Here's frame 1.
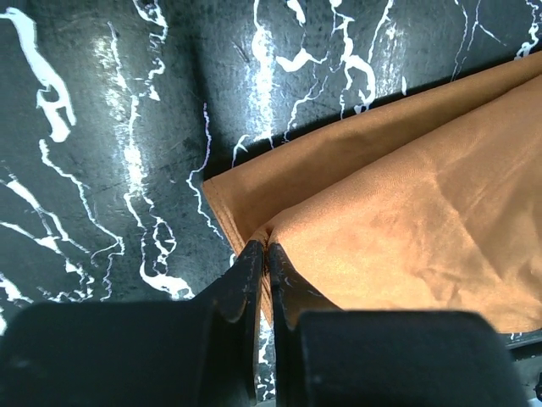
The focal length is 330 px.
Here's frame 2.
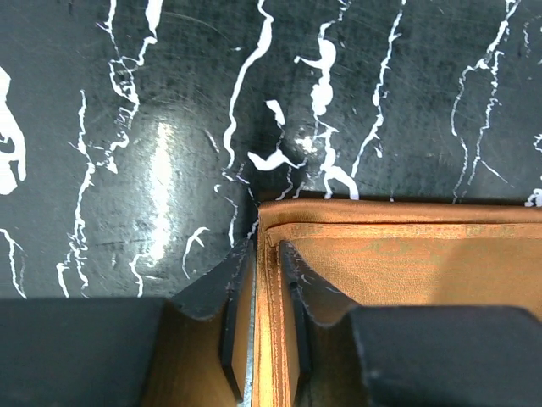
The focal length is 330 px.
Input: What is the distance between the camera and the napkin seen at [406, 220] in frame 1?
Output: It's about 9 in away.
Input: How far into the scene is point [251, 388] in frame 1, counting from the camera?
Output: Looks like 3 in.
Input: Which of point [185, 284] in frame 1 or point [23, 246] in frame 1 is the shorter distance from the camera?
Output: Point [23, 246] in frame 1 is nearer.
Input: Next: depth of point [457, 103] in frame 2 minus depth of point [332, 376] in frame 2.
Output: Around 3 in deeper.
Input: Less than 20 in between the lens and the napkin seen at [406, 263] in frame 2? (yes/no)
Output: yes
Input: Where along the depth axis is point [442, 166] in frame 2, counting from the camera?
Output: Its depth is about 6 in.
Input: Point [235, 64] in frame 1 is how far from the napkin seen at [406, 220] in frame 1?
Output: The distance is about 6 in.
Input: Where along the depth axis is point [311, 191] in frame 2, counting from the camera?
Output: Depth: 6 in.
